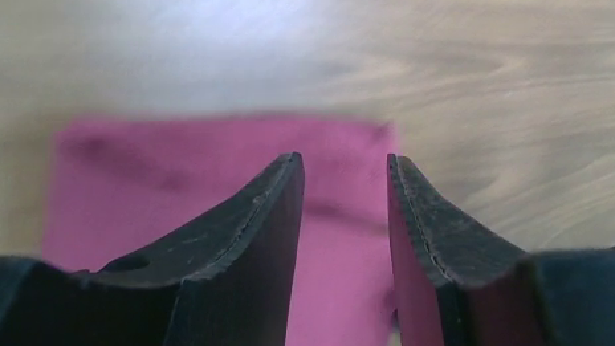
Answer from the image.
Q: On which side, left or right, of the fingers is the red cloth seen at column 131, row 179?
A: Left
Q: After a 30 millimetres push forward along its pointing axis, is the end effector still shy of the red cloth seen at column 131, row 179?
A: No
